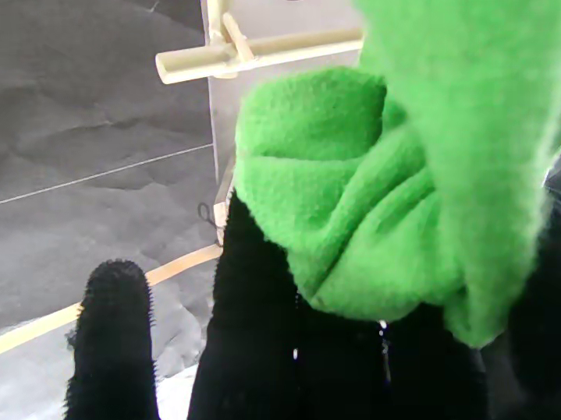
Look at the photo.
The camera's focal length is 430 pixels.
The depth at the spot at (508, 192) is six centimetres.
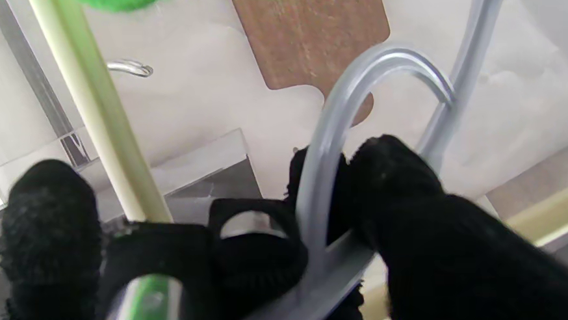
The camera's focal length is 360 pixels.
The depth at the spot at (502, 105) is forty-nine centimetres.
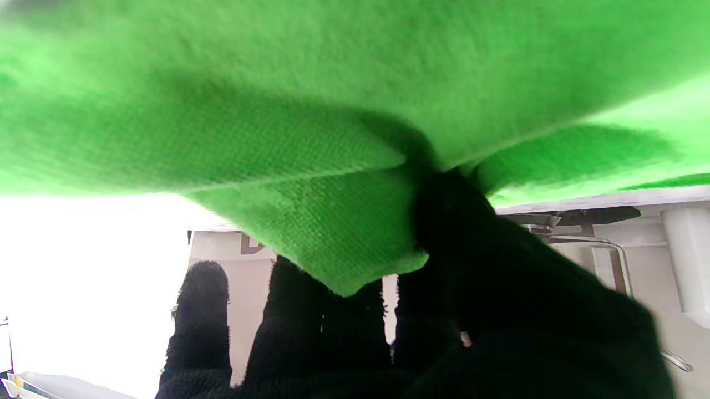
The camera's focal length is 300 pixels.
The depth at the spot at (540, 221) is forty-eight centimetres.
